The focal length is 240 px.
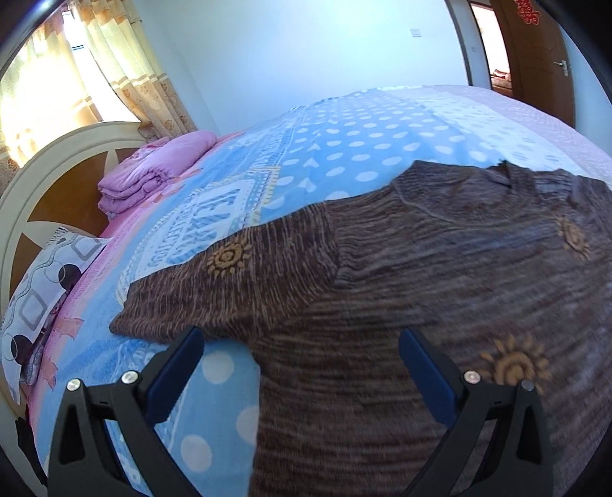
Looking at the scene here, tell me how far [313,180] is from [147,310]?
11.25 inches

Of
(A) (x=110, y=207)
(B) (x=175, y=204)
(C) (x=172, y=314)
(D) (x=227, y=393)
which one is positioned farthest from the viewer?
(A) (x=110, y=207)

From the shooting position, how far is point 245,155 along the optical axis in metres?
0.57

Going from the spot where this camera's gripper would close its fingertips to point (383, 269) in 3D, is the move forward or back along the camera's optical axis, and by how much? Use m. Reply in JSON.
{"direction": "forward", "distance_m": 0.041}

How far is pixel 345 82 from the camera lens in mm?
1549

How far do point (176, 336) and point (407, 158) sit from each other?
1.186ft

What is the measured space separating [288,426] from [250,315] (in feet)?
0.28

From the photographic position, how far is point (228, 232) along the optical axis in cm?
30.1

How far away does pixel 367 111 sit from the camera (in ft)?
1.87

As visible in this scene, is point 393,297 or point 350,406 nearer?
point 350,406

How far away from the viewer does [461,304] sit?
0.12 meters

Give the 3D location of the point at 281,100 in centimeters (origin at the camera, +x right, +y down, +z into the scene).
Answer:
(-15.4, -143.2, 173.9)

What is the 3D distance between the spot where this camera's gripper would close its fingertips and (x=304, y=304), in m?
0.04

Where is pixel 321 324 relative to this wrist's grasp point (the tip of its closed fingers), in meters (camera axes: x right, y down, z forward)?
(0.015, 0.008, 0.024)

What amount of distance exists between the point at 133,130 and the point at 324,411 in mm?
1535

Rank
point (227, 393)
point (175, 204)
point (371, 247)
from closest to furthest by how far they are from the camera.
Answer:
point (227, 393)
point (371, 247)
point (175, 204)

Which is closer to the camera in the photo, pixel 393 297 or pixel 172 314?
pixel 393 297

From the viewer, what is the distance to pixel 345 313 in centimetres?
15.5

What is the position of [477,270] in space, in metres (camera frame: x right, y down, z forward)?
(0.127, 0.007, 0.131)

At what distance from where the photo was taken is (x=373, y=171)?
0.977 feet

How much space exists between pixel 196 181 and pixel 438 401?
655 millimetres

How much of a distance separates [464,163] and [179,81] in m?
2.21

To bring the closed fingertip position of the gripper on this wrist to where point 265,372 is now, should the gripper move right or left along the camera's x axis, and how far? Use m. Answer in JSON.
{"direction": "left", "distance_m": 0.022}

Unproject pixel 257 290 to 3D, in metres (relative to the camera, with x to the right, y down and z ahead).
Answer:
(-0.036, 0.026, 0.202)

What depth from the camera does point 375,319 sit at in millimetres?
144

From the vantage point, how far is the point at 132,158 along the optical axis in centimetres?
86.8

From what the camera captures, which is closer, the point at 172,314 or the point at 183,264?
the point at 172,314
